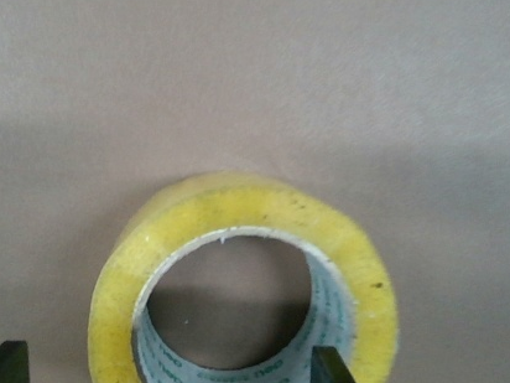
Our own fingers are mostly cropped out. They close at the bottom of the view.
> What distance lies between the tape near (243, 321) and the tips of the gripper? In millimeters, please. Reply in plain English.
The separation between the fingertips and the tape near (243, 321) measures 58 mm.
